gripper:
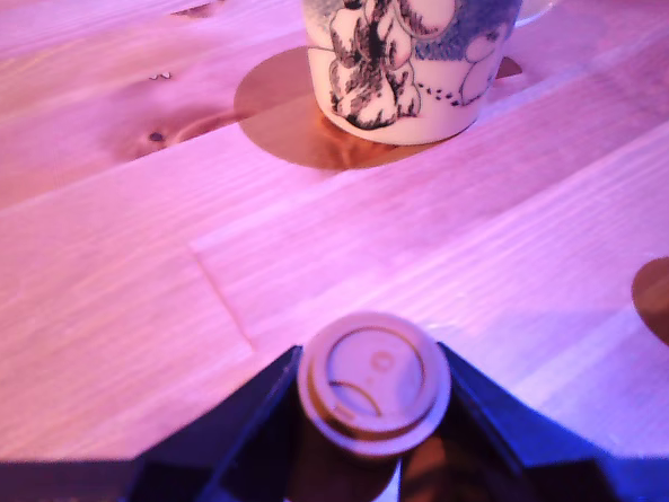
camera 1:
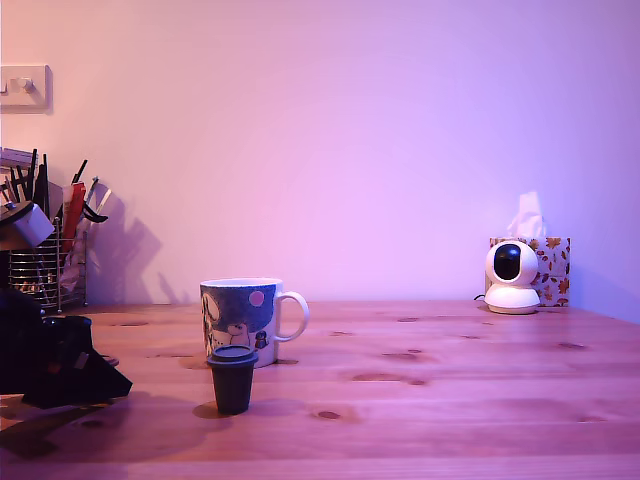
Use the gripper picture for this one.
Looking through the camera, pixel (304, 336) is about 14 centimetres away.
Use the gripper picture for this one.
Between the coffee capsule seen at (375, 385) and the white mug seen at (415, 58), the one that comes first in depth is the coffee capsule.
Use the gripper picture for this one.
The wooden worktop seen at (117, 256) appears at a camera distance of 16 centimetres.
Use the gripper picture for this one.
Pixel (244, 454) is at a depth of 8 centimetres.
